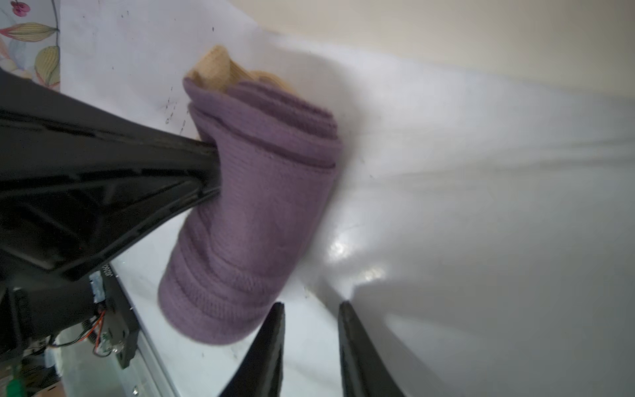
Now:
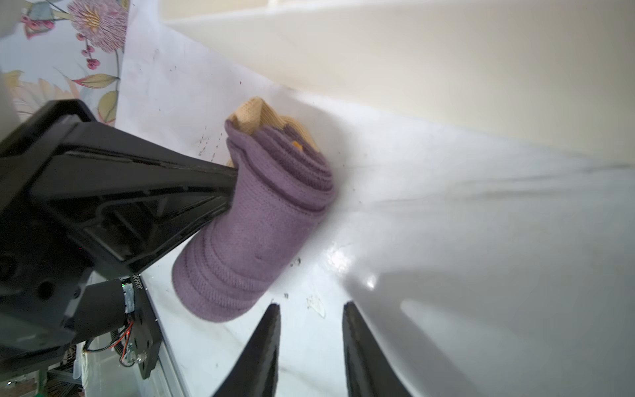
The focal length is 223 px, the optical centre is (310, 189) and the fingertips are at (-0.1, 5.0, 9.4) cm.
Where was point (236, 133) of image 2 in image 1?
[204, 93]
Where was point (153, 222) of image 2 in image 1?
[98, 213]
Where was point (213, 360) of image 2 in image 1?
[198, 350]
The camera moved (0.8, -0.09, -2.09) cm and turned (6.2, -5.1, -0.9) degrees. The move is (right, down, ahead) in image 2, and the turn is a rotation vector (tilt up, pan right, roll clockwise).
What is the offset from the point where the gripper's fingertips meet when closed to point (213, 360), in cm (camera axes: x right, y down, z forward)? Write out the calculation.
In image 1: (198, 350)
Lens distortion: small
Corrected for the turn = (198, 350) rotated by (-6.2, 5.1, 0.9) degrees = (211, 380)
Parallax in y = 380 - 360 = 20 px
Pixels from centre = 380 - 189 = 191 px
Depth = (focal length · move down - pixels from centre · move ahead) / parallax = (223 · (-0.09) - 191 · (-2.09)) / 20 = (-20.07 - (-399.19)) / 20 = 379.12 / 20 = 19.0 cm
Right of the camera ≈ -8.2 cm
Down from the camera ≈ 13.7 cm
Offset = (right, down, depth) - fingertips = (-8.2, 13.7, 19.0) - (-0.1, 5.0, 9.4) = (-8.1, 8.7, 9.6) cm
Between the fingers? no
